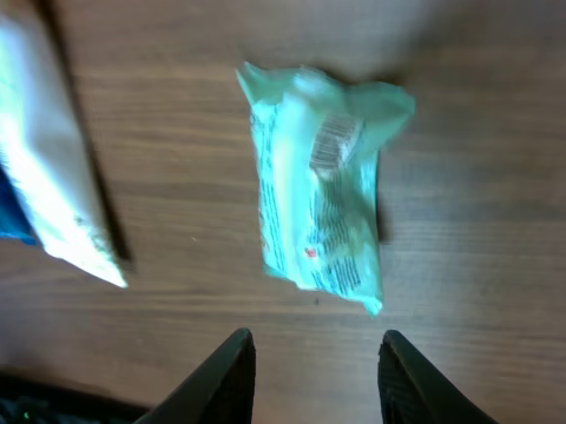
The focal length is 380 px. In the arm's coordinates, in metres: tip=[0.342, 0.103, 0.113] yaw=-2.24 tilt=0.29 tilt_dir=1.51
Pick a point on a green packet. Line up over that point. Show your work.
Green packet: at (324, 123)
Spot straight below the gripper: (370, 161)
Gap right in the image ≈ -0.020 m
Gap up in the image ≈ 0.021 m
Image right, in the arm's axes = (cos(yaw), sin(yaw)) = (cos(-2.24), sin(-2.24)) = (-0.620, -0.784)
Image up, in the arm's axes = (-sin(yaw), cos(yaw)) = (0.784, -0.620)
Move = gap right × image right + gap up × image up = -0.020 × (-0.620, -0.784) + 0.021 × (0.784, -0.620) = (0.029, 0.003) m
Target = tip + move = (0.342, 0.103) + (0.029, 0.003) = (0.371, 0.106) m
Distance to move = √(0.029² + 0.003²) = 0.029 m
Lined up to begin with (within 0.02 m)? 0.029 ≥ 0.02, so no
